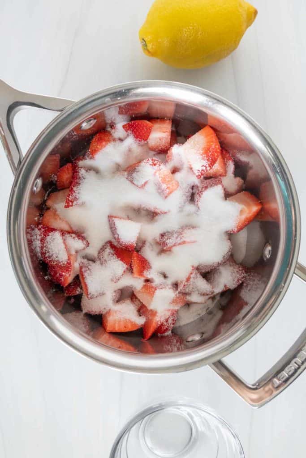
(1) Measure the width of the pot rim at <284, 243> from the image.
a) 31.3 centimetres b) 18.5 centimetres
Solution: b
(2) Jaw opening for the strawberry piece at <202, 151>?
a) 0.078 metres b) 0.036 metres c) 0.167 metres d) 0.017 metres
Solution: b
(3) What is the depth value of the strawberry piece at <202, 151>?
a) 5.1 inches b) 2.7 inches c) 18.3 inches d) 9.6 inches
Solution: c
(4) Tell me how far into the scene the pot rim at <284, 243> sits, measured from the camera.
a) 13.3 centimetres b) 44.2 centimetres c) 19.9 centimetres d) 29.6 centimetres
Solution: b
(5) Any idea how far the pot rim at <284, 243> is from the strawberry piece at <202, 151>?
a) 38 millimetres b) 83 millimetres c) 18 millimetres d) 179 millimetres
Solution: b
